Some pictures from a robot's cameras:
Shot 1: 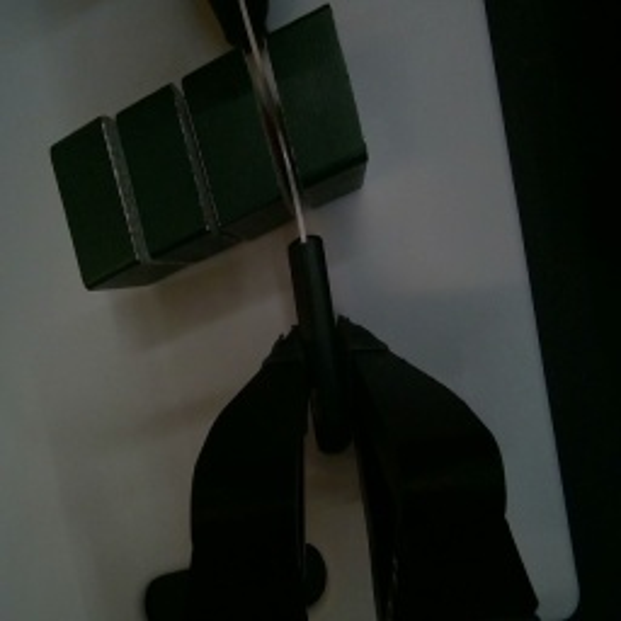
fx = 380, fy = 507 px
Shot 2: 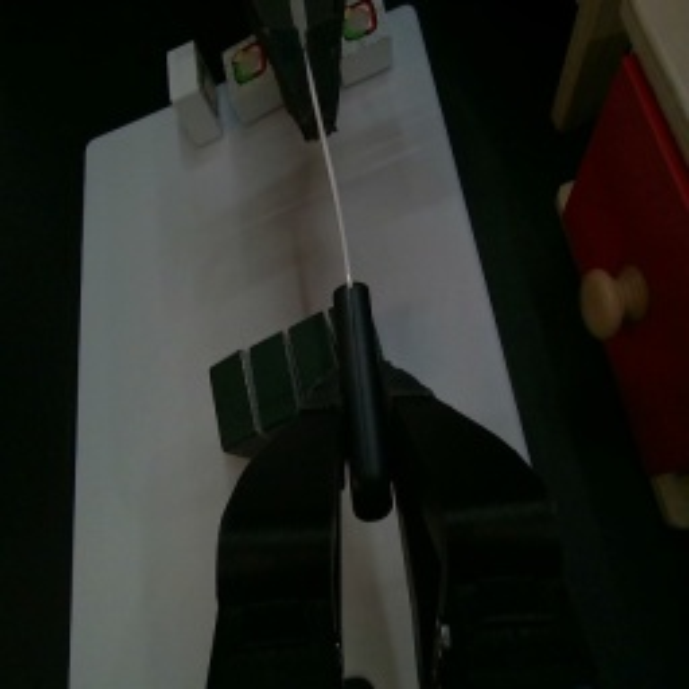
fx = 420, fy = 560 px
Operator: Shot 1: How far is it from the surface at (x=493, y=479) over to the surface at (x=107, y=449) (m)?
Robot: Estimated: 0.145 metres.
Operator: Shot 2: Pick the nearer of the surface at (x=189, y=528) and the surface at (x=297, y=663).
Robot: That would be the surface at (x=297, y=663).
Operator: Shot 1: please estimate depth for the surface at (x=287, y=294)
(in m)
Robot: It's about 0.147 metres away.
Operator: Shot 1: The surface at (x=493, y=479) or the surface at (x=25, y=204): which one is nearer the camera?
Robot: That's the surface at (x=493, y=479).
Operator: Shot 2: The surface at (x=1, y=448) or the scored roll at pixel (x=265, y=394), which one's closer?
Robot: The scored roll at pixel (x=265, y=394) is nearer.
